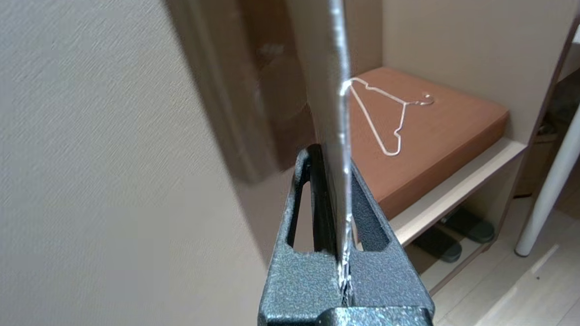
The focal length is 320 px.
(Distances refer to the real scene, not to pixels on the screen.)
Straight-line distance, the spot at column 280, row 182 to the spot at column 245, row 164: 36 mm.
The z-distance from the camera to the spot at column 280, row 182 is 222 mm.
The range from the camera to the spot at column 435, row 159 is 682 mm.
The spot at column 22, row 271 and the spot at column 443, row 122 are 810 mm apart.
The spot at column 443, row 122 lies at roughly 770 mm from the camera.
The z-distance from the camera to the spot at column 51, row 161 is 139 mm.
